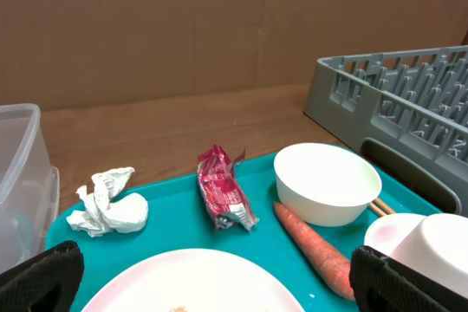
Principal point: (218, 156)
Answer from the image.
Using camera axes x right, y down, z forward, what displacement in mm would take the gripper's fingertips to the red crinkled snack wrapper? (10, 24, 197)
